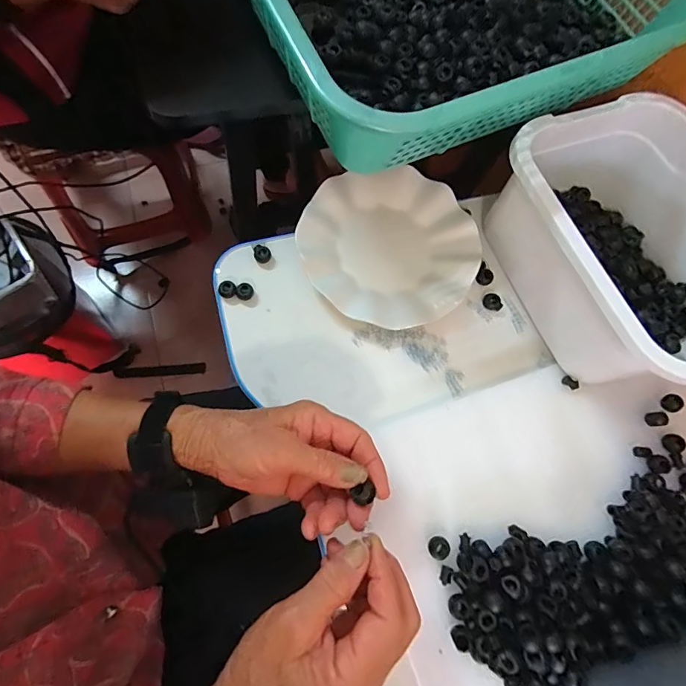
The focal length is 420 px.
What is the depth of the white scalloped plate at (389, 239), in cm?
44.7
